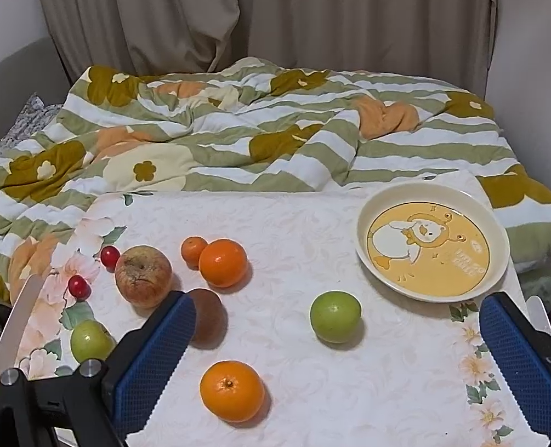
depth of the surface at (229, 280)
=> The camera is 376mm from the surface at (229, 280).
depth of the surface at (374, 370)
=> The camera is 300mm from the surface at (374, 370).
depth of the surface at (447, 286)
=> The camera is 345mm from the surface at (447, 286).
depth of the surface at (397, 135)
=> The camera is 917mm from the surface at (397, 135).
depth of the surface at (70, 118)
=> The camera is 1048mm from the surface at (70, 118).
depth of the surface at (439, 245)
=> The camera is 389mm from the surface at (439, 245).
